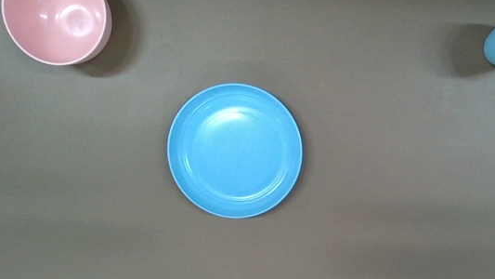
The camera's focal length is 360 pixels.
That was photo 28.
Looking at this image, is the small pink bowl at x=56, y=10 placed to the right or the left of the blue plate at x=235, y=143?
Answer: Left.
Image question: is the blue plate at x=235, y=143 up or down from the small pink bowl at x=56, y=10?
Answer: Down.
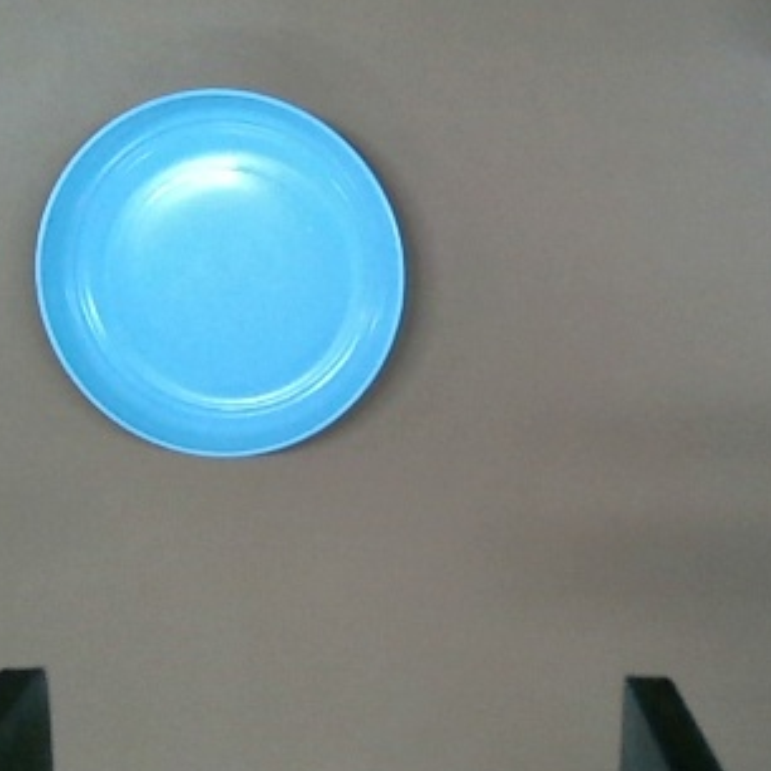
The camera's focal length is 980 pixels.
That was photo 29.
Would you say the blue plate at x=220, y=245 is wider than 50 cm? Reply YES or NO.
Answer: NO.
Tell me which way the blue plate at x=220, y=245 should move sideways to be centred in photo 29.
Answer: Right.
